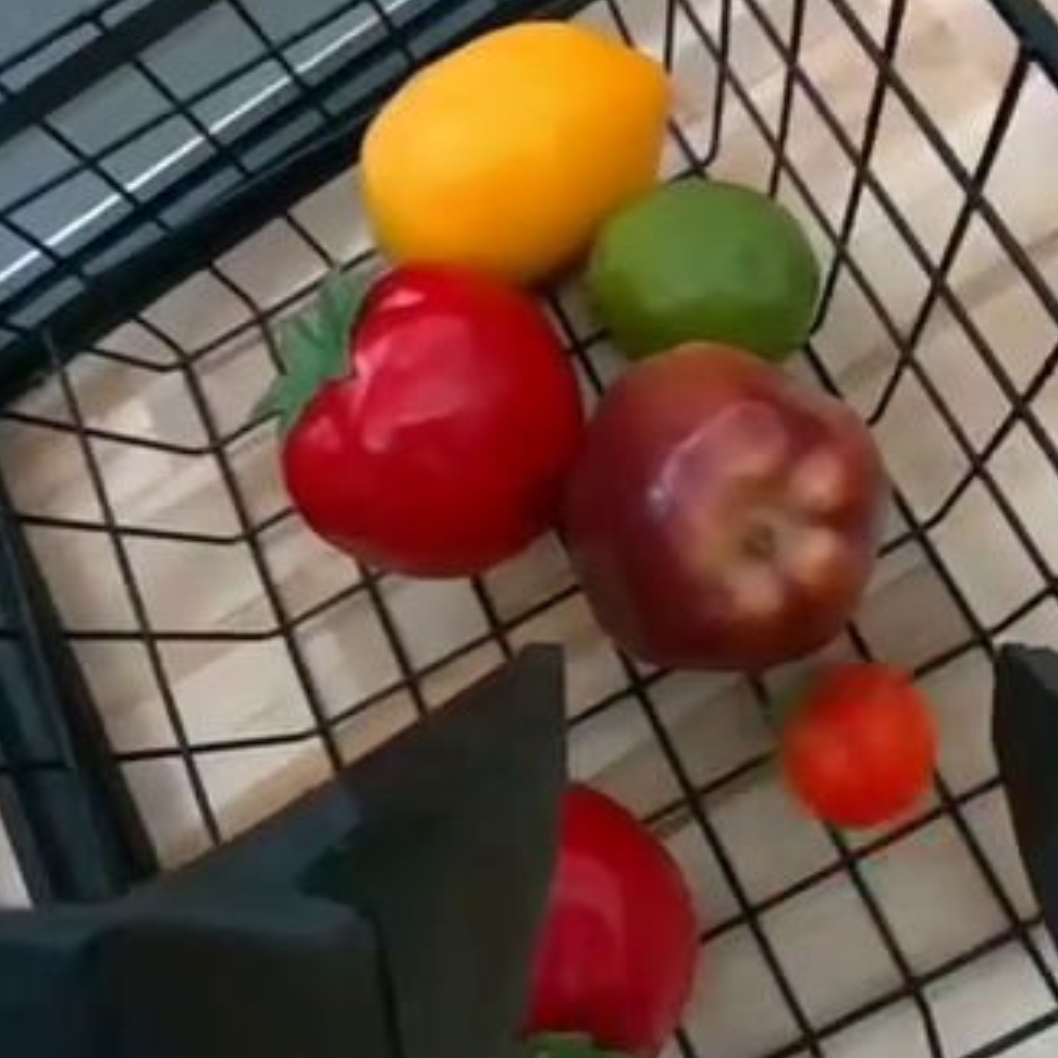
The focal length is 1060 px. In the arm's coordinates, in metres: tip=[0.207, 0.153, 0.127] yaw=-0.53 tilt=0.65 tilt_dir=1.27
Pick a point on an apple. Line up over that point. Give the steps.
Apple: pixel (723, 507)
Going straight down, the gripper lands at: (837, 749)
Gap right in the image ≈ -0.016 m
Gap up in the image ≈ 0.038 m
Image right, in the arm's axes = (cos(yaw), sin(yaw)) = (cos(-0.53), sin(-0.53)) = (0.863, -0.506)
Image up, in the arm's axes = (-sin(yaw), cos(yaw)) = (0.506, 0.863)
Move = gap right × image right + gap up × image up = -0.016 × (0.863, -0.506) + 0.038 × (0.506, 0.863) = (0.005, 0.041) m
Goal = tip + move = (0.207, 0.153) + (0.005, 0.041) = (0.212, 0.194) m
Length of the move = √(0.005² + 0.041²) = 0.041 m
Lined up to begin with (within 0.02 m)? 0.041 ≥ 0.02, so no
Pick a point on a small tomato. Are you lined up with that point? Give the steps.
Small tomato: pixel (860, 746)
Going straight down, the gripper lands at: (837, 749)
Gap right in the image ≈ 0.004 m
Gap up in the image ≈ 0.000 m
Image right, in the arm's axes = (cos(yaw), sin(yaw)) = (cos(-0.53), sin(-0.53)) = (0.863, -0.506)
Image up, in the arm's axes = (-sin(yaw), cos(yaw)) = (0.506, 0.863)
Move = gap right × image right + gap up × image up = 0.004 × (0.863, -0.506) + 0.000 × (0.506, 0.863) = (0.003, -0.002) m
Goal = tip + move = (0.207, 0.153) + (0.003, -0.002) = (0.210, 0.151) m
Length of the move = √(0.003² + (-0.002)²) = 0.004 m
Lined up (within 0.02 m)? 0.004 < 0.02, so yes
